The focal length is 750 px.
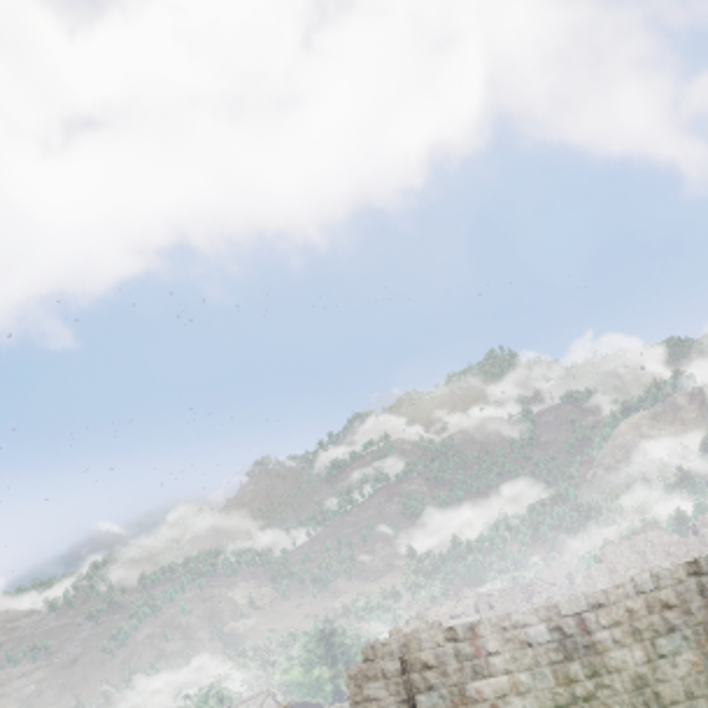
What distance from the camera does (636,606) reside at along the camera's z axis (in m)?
12.9

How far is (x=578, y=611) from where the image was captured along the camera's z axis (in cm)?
1330

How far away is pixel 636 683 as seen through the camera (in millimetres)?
12492

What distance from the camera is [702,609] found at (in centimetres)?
1231

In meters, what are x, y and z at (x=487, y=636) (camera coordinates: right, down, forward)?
(2.69, 5.75, 13.99)

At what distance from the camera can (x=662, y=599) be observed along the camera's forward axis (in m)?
12.7

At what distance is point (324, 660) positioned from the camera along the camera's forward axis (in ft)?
244

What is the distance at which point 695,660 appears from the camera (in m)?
12.1

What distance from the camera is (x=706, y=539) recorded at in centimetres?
5484

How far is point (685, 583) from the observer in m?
12.6
